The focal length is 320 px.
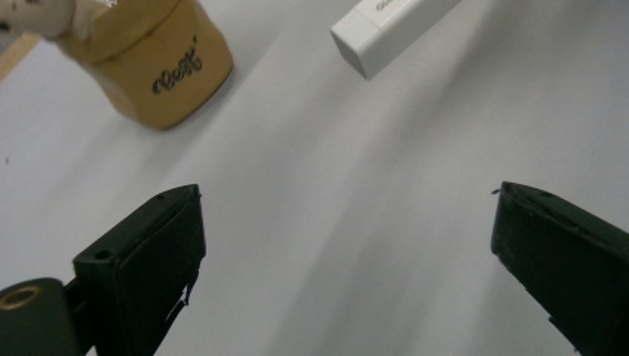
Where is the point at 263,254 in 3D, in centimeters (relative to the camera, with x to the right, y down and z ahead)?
(-2.6, 3.9, 16.3)

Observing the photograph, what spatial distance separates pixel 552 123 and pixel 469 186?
0.165 feet

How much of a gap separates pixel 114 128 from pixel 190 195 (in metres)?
0.193

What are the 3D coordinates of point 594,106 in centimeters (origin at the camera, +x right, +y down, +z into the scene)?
(13.2, -3.4, 15.1)

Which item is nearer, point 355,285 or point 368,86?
point 355,285

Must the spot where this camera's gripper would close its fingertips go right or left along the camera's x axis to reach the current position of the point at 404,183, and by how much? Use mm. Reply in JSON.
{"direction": "right", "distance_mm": 35}

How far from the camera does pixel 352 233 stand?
0.156m

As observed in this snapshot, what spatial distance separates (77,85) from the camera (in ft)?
0.864

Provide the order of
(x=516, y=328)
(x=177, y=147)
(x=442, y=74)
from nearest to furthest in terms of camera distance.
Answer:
(x=516, y=328) → (x=442, y=74) → (x=177, y=147)

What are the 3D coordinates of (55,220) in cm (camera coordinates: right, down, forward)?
(-17.0, 2.8, 20.9)

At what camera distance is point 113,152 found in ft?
0.725

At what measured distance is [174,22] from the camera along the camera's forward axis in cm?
17.1

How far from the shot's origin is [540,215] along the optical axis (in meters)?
0.074

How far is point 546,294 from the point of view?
76mm

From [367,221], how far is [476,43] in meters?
0.121

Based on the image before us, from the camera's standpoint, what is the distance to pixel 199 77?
19.6 cm

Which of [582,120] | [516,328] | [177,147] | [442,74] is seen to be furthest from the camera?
[177,147]

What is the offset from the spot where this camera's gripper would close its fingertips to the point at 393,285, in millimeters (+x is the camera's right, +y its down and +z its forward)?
(25, 40, 28)

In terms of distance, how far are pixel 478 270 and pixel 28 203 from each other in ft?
0.926

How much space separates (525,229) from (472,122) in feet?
0.320

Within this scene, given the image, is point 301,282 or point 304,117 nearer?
point 301,282

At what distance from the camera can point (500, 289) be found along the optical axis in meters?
0.131

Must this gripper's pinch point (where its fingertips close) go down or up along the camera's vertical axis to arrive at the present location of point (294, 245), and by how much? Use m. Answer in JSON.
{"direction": "down", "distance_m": 0.026}

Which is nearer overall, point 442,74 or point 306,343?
point 306,343

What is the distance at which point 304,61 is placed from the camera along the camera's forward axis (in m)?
0.210

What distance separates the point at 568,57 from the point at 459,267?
0.408 ft

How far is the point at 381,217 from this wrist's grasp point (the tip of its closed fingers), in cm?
4.9
